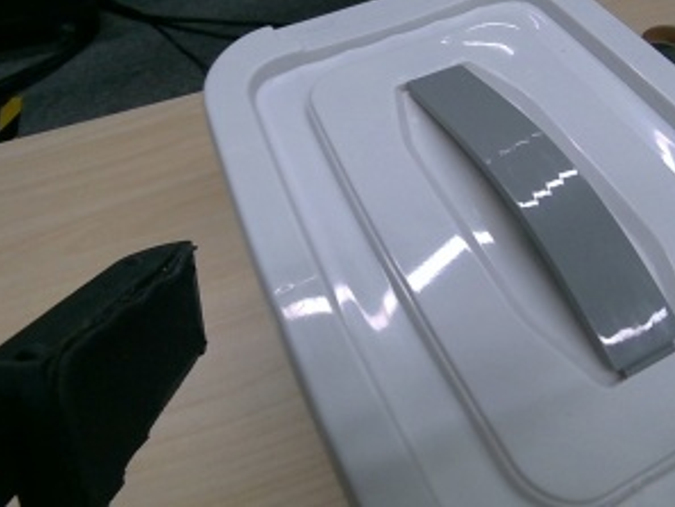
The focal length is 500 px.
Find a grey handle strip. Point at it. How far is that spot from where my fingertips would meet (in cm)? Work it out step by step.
Where the fingertips would meet: at (437, 267), depth ≈ 11.4 cm
Grey handle strip: at (548, 219), depth ≈ 15.4 cm
Forward = object depth − fingertip depth = 15.4 − 11.4 = 4.0 cm
Right of the fingertips ≈ 3.8 cm
Down from the fingertips ≈ -1.2 cm
Total distance = √(forward² + right² + down²) = √(4.0² + 3.8² + (-1.2)²) = 5.6 cm
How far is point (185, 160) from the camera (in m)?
0.343
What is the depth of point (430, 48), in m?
0.207
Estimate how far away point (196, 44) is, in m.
1.371
